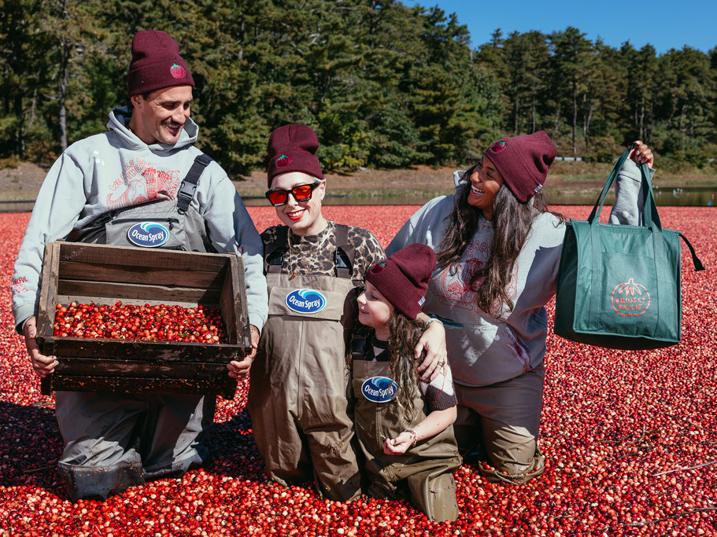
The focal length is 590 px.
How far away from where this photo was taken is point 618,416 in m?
4.74

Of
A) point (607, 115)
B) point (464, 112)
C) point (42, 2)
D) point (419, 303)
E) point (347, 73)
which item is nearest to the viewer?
point (419, 303)

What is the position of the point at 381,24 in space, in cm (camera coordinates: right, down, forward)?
(213, -2284, 5549)

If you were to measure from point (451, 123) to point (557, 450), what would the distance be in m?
48.2

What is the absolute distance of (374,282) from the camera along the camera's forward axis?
302 cm

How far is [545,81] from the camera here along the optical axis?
7296 cm

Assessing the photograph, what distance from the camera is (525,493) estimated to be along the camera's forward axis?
3.59 m

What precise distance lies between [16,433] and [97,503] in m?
1.32

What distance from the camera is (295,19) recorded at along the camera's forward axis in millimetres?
42109

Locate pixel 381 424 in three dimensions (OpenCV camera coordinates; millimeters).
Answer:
(123, 840, 3194)

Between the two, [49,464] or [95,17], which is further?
[95,17]

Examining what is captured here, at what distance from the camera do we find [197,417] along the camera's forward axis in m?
3.67

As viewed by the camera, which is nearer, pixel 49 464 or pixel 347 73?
pixel 49 464

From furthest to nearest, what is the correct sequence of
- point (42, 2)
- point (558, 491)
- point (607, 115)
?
point (607, 115) → point (42, 2) → point (558, 491)

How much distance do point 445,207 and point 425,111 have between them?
48648 millimetres

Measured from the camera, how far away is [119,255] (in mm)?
3215

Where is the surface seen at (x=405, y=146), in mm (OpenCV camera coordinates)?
(3967, -10262, 49899)

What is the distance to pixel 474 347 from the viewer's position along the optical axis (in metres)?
3.58

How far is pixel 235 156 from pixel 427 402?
38326mm

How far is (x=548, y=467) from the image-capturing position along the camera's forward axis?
3917 millimetres

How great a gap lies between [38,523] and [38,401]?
2.02 metres

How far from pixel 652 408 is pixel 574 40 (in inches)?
3116

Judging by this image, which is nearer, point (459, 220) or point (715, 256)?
point (459, 220)
